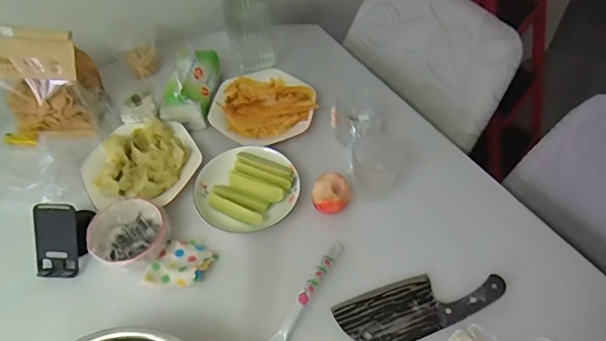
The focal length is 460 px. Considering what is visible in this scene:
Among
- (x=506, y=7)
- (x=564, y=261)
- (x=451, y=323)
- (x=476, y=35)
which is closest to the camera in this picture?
(x=451, y=323)

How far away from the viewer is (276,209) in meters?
0.78

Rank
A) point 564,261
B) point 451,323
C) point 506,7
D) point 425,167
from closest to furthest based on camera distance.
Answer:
1. point 451,323
2. point 564,261
3. point 425,167
4. point 506,7

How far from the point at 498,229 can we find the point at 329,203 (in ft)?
0.93

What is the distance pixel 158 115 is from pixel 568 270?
76.9cm

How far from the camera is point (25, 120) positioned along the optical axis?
913 millimetres

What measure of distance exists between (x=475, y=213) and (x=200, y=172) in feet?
1.58

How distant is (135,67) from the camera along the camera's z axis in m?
1.03

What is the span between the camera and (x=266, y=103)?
912 millimetres

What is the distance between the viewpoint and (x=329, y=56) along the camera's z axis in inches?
38.40

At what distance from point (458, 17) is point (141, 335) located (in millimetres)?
822

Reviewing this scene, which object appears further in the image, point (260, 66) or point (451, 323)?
point (260, 66)

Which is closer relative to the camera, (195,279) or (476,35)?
(195,279)

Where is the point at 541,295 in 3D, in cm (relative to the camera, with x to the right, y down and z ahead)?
(35.4, 18.5, 67.8)

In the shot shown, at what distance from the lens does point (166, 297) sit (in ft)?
2.27

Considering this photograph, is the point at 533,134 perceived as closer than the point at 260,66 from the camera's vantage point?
No

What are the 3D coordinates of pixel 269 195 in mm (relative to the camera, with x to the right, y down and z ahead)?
(-57, 43, 779)

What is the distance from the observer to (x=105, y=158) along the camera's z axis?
0.85 m

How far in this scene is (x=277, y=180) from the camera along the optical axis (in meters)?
0.80

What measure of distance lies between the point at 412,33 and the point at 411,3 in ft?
0.21

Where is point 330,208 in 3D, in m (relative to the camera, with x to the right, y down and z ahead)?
(0.045, 0.062, 0.747)

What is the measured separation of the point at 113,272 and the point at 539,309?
0.65 metres

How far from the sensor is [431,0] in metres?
0.98
